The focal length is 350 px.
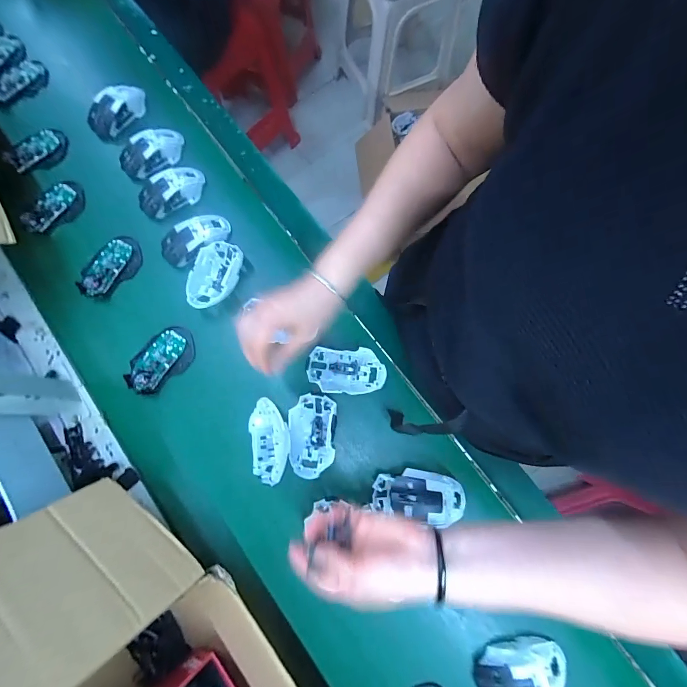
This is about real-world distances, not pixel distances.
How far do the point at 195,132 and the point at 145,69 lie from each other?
0.606 ft

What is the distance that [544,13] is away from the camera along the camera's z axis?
16.6 cm

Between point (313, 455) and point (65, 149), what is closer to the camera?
point (313, 455)

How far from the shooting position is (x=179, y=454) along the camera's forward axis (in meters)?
0.56

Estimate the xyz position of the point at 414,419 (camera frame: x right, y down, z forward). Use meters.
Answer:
(0.108, 0.117, 0.529)

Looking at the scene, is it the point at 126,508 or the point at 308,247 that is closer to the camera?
the point at 126,508

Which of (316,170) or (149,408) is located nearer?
(149,408)

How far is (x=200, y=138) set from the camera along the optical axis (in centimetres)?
64.3

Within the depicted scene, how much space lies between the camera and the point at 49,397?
0.47m

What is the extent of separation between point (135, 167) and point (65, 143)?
0.546 feet

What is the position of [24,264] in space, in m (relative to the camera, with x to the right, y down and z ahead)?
(-0.527, -0.130, 0.572)

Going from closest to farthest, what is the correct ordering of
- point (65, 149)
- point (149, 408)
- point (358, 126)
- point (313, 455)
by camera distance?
point (313, 455), point (149, 408), point (65, 149), point (358, 126)

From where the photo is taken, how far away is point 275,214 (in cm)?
59.6

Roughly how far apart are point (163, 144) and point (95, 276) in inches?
10.17

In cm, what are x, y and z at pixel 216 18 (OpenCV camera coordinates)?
(-37.4, -95.8, 102.2)

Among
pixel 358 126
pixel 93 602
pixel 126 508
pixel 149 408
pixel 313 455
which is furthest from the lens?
pixel 358 126

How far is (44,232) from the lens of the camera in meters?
0.59

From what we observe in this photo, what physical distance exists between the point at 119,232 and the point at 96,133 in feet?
0.70

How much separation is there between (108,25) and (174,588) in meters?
1.00

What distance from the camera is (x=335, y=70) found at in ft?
5.16

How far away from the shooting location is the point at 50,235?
59.4cm

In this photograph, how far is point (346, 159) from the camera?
64.77 inches

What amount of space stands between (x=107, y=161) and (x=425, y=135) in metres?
0.61
